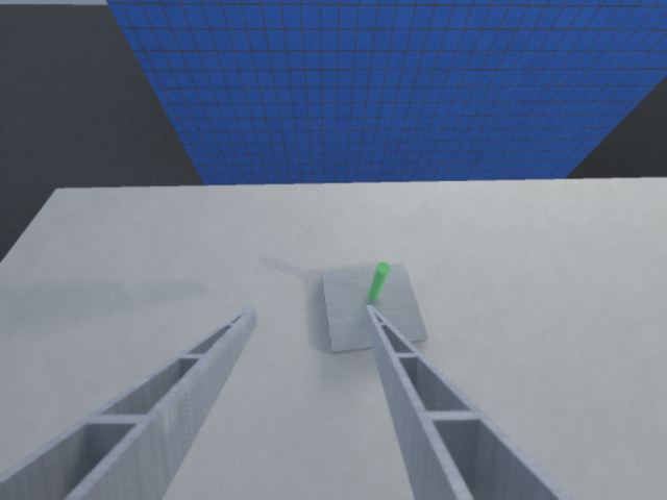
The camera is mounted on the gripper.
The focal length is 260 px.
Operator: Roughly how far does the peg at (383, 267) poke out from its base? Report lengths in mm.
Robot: 54
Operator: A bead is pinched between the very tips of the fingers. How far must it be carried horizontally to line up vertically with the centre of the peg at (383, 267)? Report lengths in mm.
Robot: 69
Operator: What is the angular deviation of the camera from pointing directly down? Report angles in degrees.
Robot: 33
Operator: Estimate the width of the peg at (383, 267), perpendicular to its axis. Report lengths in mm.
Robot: 10
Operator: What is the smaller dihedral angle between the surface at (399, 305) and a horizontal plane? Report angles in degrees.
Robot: 0
